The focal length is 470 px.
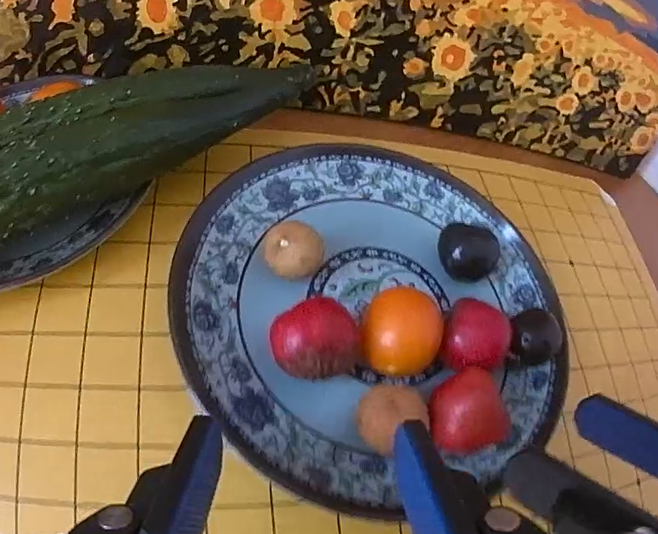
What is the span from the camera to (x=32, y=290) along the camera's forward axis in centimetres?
16.7

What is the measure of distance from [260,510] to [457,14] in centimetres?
26.9

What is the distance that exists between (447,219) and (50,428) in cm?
20.6

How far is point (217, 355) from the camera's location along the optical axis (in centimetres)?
16.2

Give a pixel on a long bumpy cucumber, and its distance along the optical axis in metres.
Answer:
(22, 166), 0.140 metres

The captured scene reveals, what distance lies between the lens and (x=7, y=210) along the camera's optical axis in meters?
0.14

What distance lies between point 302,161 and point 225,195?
45 mm

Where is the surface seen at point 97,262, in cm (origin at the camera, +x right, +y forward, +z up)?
(-10.0, 18.3, 0.4)

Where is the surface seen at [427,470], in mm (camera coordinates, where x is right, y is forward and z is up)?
(21, 90, -43)

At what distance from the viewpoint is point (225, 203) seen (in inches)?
7.65

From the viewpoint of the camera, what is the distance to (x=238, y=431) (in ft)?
0.47

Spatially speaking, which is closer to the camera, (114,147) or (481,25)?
(114,147)

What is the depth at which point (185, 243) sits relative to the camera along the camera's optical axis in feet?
0.57

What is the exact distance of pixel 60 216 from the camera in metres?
0.16

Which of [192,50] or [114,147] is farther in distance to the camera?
[192,50]

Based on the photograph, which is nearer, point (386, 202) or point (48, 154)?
point (48, 154)

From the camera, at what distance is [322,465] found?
0.486 feet

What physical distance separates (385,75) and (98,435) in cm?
24.5
